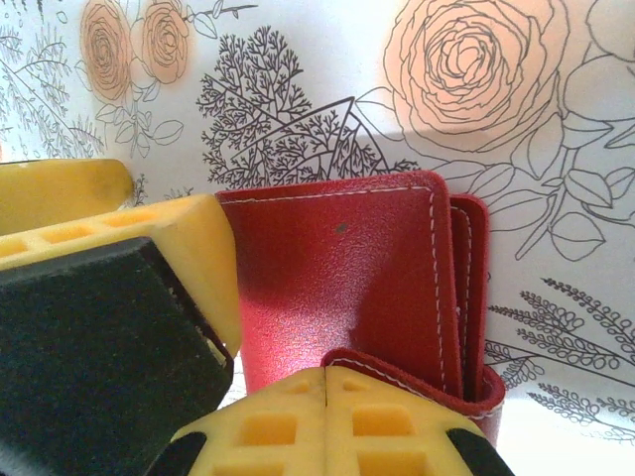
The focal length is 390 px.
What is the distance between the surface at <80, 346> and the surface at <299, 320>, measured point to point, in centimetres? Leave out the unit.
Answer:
6
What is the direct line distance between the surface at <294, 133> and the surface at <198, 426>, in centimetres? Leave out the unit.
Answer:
8
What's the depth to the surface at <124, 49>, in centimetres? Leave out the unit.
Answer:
15
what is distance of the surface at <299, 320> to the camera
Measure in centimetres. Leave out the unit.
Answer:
11
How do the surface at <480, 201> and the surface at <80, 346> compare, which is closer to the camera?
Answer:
surface at <80, 346>
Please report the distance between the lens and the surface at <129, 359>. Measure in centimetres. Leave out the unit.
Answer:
6
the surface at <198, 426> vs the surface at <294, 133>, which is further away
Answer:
surface at <294, 133>
